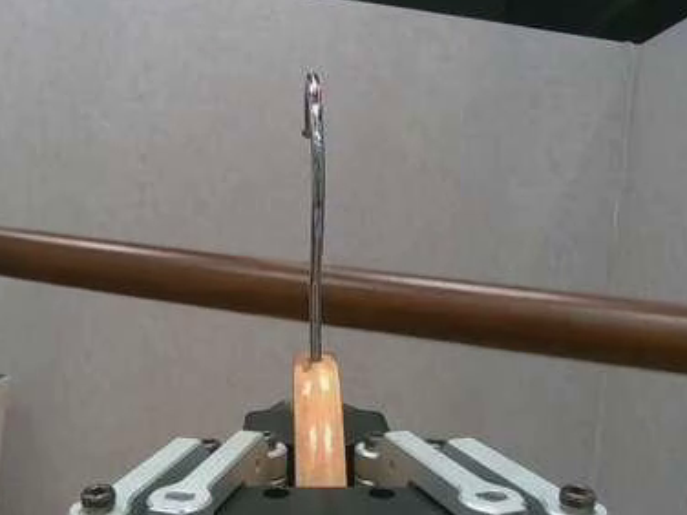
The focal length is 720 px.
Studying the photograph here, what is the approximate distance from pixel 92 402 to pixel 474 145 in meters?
1.274

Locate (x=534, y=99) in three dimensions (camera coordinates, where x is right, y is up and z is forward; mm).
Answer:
(534, 446, 2077)

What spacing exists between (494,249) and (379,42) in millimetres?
661

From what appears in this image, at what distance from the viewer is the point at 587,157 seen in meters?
2.096

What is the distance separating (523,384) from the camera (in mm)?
2061

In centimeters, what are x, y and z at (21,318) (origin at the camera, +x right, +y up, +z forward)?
(-87.3, -16.6, 187.1)

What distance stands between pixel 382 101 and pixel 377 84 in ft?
0.158

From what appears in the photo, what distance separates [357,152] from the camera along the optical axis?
200.5cm

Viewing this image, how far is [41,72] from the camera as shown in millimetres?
1885

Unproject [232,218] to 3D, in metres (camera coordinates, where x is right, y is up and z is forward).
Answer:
(-0.304, 0.108, 1.955)

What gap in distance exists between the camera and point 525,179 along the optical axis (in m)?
2.071

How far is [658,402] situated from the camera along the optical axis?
1.801 meters

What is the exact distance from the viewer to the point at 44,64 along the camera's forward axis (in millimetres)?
1886

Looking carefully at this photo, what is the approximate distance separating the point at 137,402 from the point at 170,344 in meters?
0.183

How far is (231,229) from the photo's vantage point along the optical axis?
1954mm

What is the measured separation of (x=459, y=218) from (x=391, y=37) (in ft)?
1.769

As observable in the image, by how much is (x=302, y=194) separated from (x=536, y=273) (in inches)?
27.79

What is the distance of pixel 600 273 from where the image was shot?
2.098 meters
